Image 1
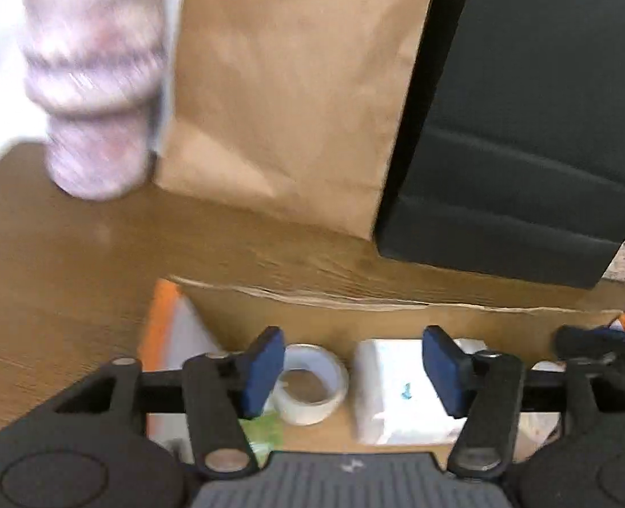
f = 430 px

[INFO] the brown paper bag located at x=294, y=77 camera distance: 12.6in
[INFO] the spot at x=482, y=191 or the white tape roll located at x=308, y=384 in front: the white tape roll located at x=308, y=384
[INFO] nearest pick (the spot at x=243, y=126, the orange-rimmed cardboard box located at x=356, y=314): the orange-rimmed cardboard box located at x=356, y=314
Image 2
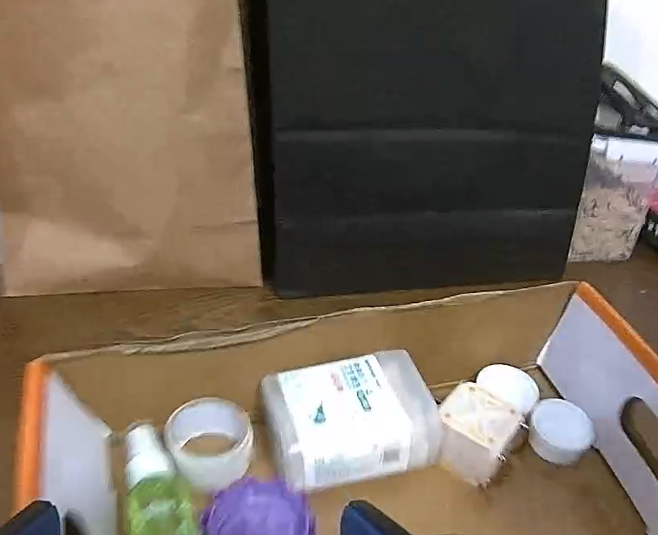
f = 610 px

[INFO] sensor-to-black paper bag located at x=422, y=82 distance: 15.6in
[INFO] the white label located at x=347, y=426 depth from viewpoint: 11.4in
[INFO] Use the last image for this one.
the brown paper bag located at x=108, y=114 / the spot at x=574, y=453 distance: 14.7in
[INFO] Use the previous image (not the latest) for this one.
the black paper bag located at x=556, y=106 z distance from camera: 11.0in
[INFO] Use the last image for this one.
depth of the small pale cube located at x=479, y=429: 12.1in
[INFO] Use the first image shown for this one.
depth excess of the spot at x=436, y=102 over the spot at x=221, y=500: 9.4in
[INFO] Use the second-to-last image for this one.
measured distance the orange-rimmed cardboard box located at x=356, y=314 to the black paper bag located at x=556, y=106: 8.7in
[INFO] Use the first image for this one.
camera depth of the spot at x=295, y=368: 10.1in
